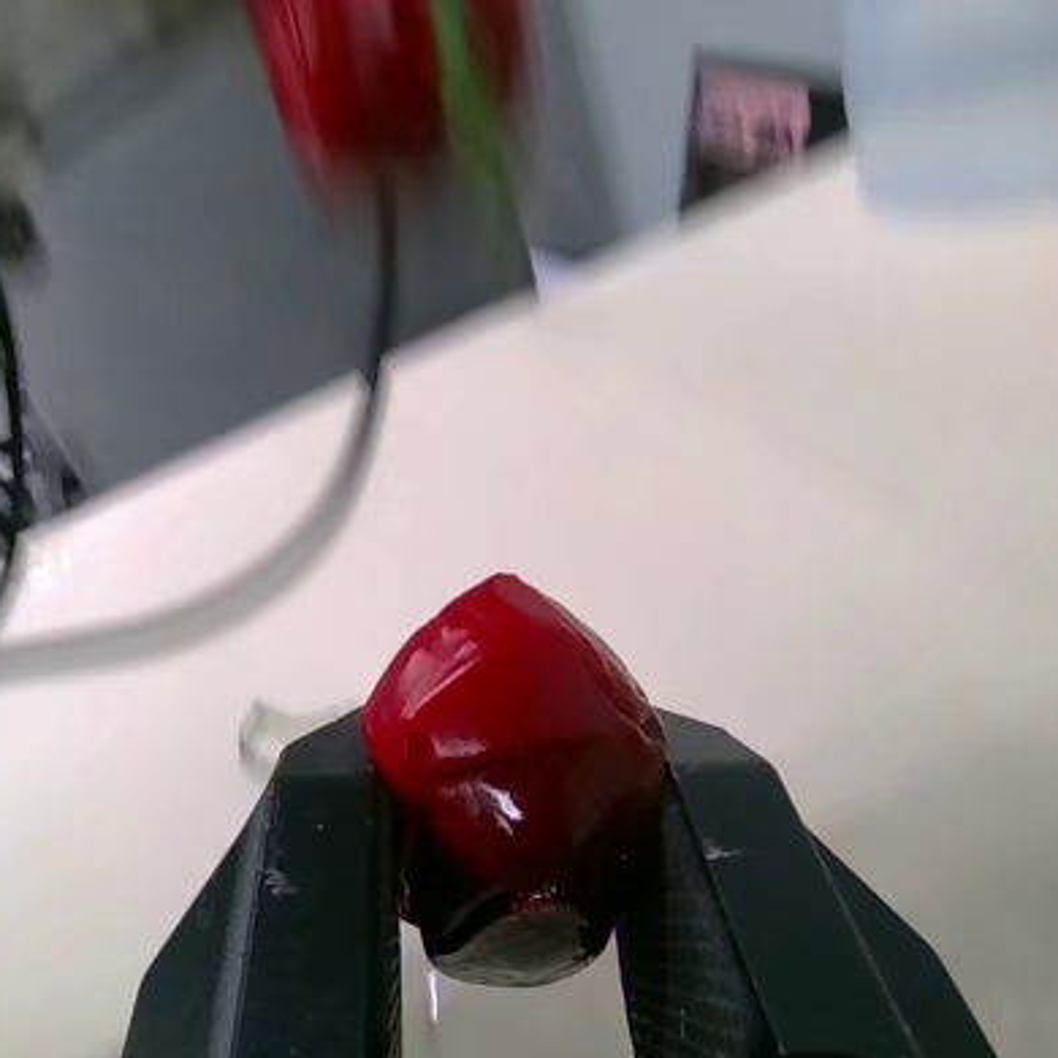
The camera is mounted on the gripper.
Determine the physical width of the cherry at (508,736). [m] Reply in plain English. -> The width across the cherry at (508,736) works out to 0.020 m.
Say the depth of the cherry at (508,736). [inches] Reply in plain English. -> Seen from the camera, the cherry at (508,736) lies at a depth of 2.9 in.
